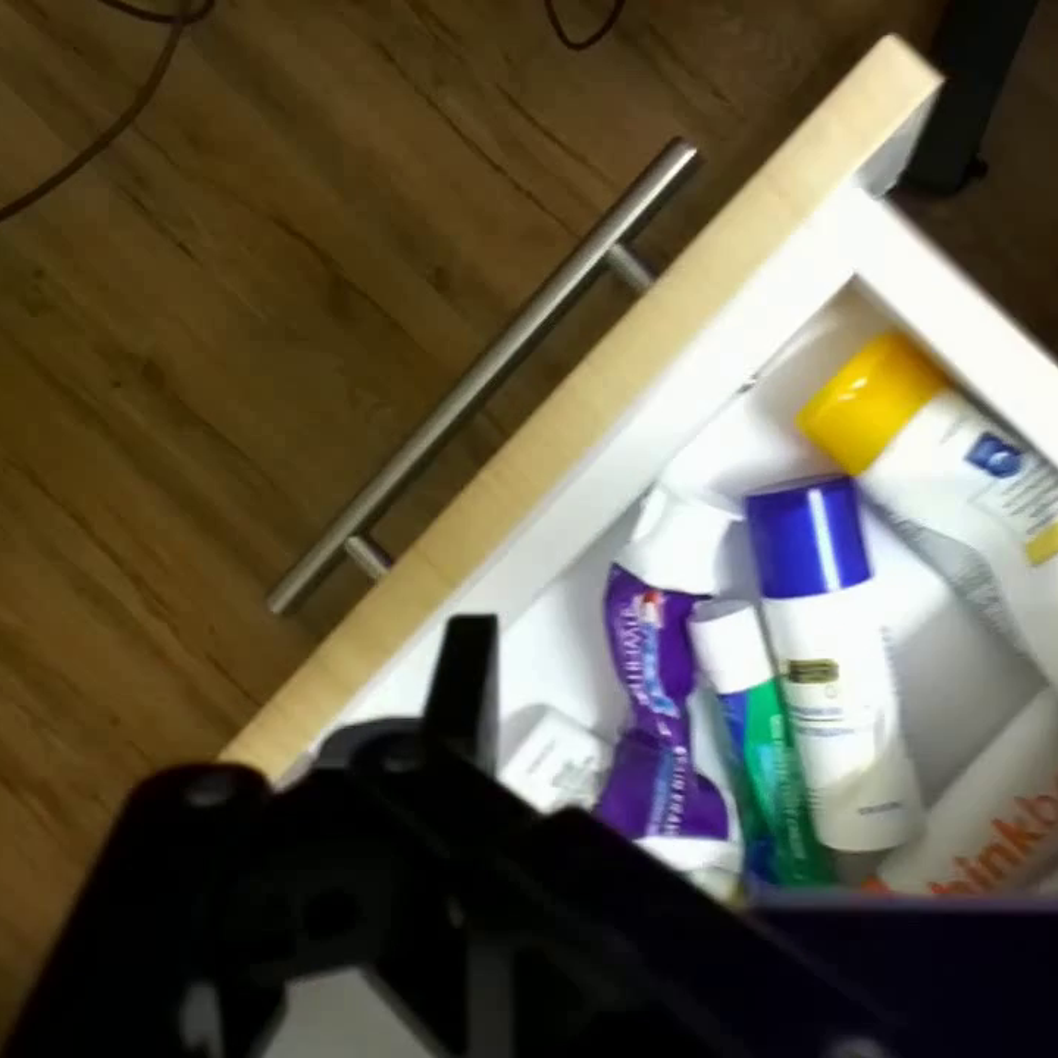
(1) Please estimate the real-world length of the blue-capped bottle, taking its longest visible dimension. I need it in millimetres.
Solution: 127 mm
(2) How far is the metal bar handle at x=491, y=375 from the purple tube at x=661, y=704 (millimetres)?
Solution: 127 mm
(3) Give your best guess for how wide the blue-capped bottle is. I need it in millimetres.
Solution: 36 mm
